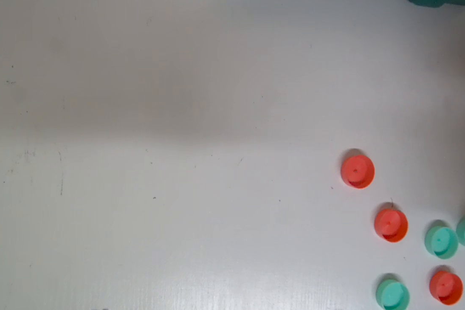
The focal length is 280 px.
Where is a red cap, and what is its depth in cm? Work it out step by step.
Pixel: (357, 167)
Edges: (341, 171), (374, 171)
Apparent size = 374 - 341 = 33 px
Real size ≈ 2.8 cm
Depth = focal length × real size / apparent size = 280 × 2.8 / 33 = 23.8 cm
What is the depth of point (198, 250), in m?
0.23
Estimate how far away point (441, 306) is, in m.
0.26
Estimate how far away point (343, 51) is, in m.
0.24
